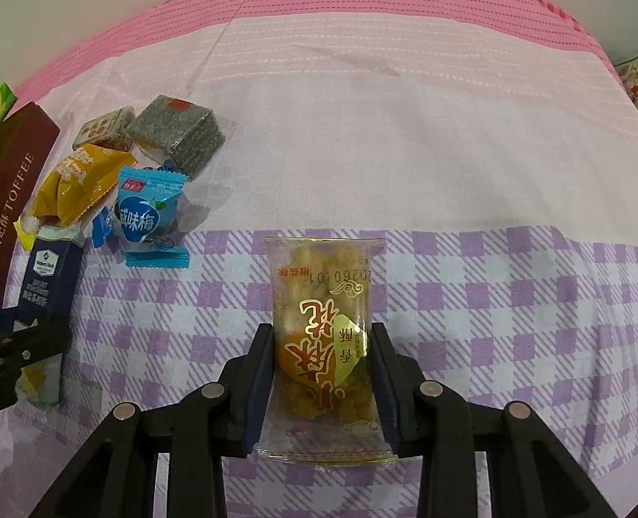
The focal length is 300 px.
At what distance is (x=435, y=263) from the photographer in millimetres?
118

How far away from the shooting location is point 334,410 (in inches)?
3.87

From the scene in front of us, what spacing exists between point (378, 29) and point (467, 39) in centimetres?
6.8

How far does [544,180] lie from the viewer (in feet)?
0.389

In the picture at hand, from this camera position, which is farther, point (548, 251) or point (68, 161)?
point (68, 161)

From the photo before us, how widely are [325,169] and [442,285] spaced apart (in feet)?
0.235

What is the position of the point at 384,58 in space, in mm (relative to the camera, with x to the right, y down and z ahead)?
(41, -126, 158)

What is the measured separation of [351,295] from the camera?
0.106 metres

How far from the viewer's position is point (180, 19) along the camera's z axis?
0.223m

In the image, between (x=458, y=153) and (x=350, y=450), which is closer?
(x=350, y=450)

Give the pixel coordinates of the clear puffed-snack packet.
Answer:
[325, 344]

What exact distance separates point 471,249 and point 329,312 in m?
0.067

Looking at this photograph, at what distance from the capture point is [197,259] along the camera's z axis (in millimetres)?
128

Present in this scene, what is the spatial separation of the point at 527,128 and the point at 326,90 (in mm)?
117

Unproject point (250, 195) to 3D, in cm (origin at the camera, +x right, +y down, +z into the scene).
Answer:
(-3.1, -2.9, 13.4)

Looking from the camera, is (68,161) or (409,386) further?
(68,161)

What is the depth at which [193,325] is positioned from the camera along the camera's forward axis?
0.392 feet

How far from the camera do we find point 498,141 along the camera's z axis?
12.9 cm

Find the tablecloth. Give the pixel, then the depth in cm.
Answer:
(421, 157), 13.0 cm
